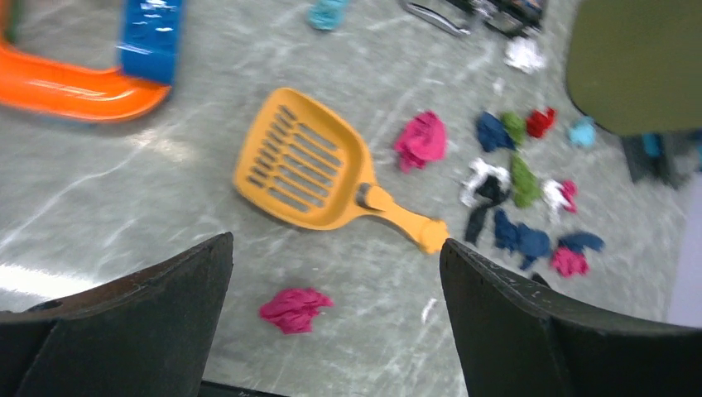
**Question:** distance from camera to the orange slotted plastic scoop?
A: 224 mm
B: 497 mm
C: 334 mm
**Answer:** C: 334 mm

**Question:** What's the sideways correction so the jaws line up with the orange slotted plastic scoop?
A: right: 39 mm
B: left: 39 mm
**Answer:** B: left: 39 mm

